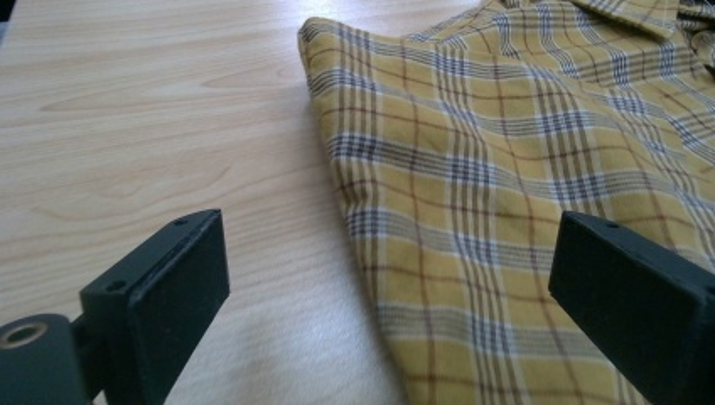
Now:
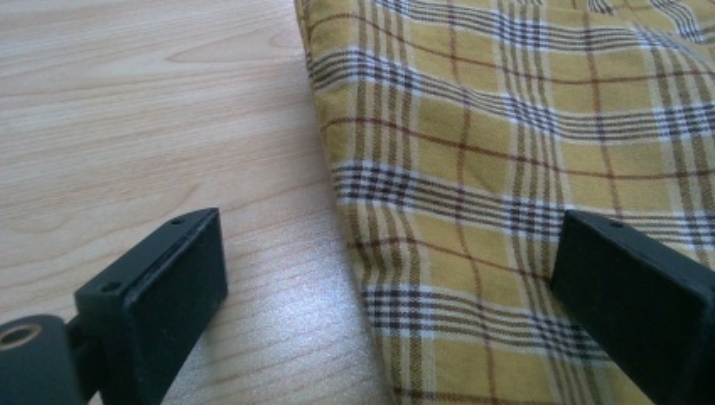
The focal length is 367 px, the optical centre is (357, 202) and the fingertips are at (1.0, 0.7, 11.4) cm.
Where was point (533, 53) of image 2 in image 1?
[459, 78]
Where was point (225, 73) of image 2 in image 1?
[245, 94]
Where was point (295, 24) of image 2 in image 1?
[298, 59]
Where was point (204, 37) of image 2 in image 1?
[229, 70]
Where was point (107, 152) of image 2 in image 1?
[162, 146]
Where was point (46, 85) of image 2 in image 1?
[115, 101]
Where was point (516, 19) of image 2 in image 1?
[448, 57]
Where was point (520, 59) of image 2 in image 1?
[450, 82]
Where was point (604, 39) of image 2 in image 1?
[506, 71]
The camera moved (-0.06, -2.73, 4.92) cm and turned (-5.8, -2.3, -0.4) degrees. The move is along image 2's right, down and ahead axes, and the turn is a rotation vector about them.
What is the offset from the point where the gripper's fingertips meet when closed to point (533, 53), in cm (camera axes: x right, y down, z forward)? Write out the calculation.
In image 1: (459, 78)
Lens distortion: small
With the camera's turn undone = (459, 78) rotated by (5.8, 2.3, 0.4) degrees = (481, 34)
Shift in x = 481 − 533 = -52 px
Pixels from centre = 481 − 357 = 124 px
Depth = (focal length × move right − pixels from centre × move ahead) ÷ shift = (367 × (-0.06) − 124 × 4.92) ÷ (-52) = (-22.02 − 610.08) ÷ (-52) = -632.1 ÷ (-52) = 12.2 cm
Right of the camera = (x − centre x) × depth ÷ focal length = (533 − 357) × 12.2 ÷ 367 = 5.9 cm
Down from the camera = (y − centre y) × depth ÷ focal length = (53 − 202) × 12.2 ÷ 367 = -5.0 cm
From the fingertips = (right, down, depth) − fingertips = (5.9, -5.0, 12.2) − (1.0, 0.7, 11.4) = (4.9, -5.7, 0.8) cm
Between the fingers? no
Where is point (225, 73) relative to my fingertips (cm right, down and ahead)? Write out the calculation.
In image 1: (245, 94)
Lens distortion: small
With the camera's turn undone = (245, 94) rotated by (5.8, 2.3, 0.4) degrees = (258, 53)
Shift in x = 258 − 225 = 33 px
Pixels from centre = 258 − 357 = -99 px
Depth = (focal length × move right − pixels from centre × move ahead) ÷ shift = (367 × (-0.06) − (-99) × 4.92) ÷ 33 = (-22.02 − (-487.08)) ÷ 33 = 465.06 ÷ 33 = 14.1 cm
Right of the camera = (x − centre x) × depth ÷ focal length = (225 − 357) × 14.1 ÷ 367 = -5.1 cm
Down from the camera = (y − centre y) × depth ÷ focal length = (73 − 202) × 14.1 ÷ 367 = -5.0 cm
From the fingertips = (right, down, depth) − fingertips = (-5.1, -5.0, 14.1) − (1.0, 0.7, 11.4) = (-6.1, -5.7, 2.7) cm
Between the fingers? no
